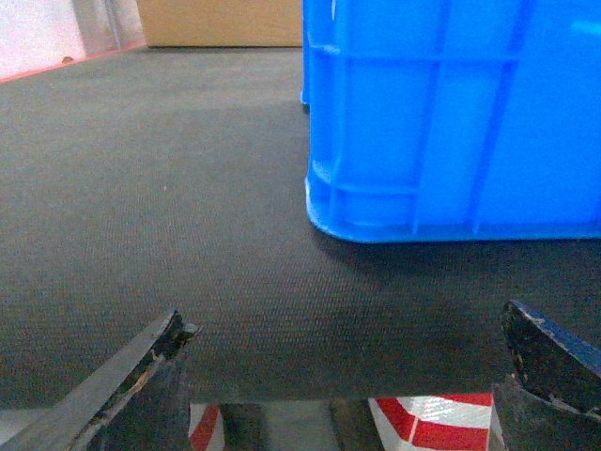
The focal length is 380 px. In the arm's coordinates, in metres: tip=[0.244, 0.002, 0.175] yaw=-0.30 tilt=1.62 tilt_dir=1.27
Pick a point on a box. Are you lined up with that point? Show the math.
Box: pixel (459, 121)
Where the gripper would land if lowered straight down: (336, 424)
Offset right in the picture ≈ 0.060 m
Offset up in the picture ≈ 0.092 m
Picture right, in the arm's axes = (cos(yaw), sin(yaw)) = (cos(-0.30), sin(-0.30)) = (0.955, -0.296)
Picture up, in the arm's axes = (-sin(yaw), cos(yaw)) = (0.296, 0.955)
Move = offset right * picture right + offset up * picture up = 0.060 * (0.955, -0.296) + 0.092 * (0.296, 0.955) = (0.085, 0.070) m
Goal = tip + move = (0.244, 0.002) + (0.085, 0.070) = (0.329, 0.072) m
Length of the move = sqrt(0.085^2 + 0.070^2) = 0.110 m
Lined up (within 0.02 m)? 0.110 >= 0.02, so no
